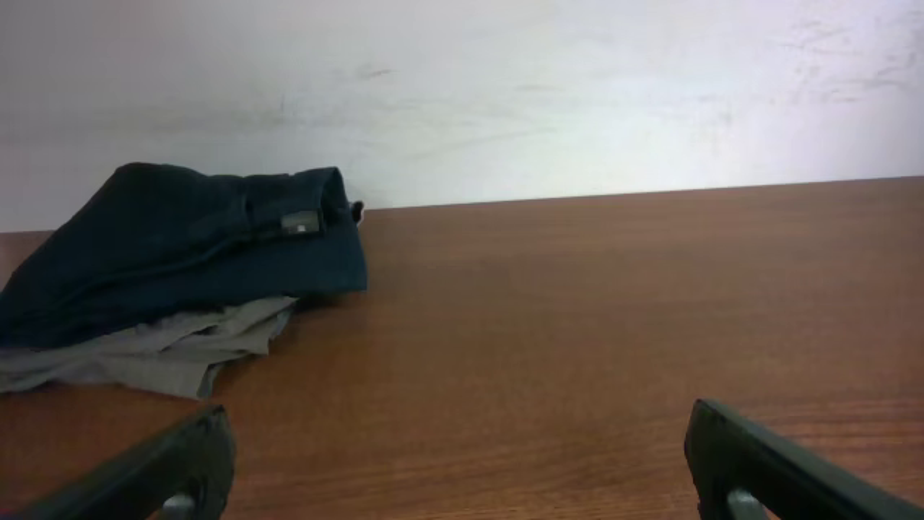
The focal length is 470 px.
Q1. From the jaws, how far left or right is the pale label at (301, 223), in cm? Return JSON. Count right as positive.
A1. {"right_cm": -13.5}

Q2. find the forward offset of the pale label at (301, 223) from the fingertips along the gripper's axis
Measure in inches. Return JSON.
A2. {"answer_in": 11.5}

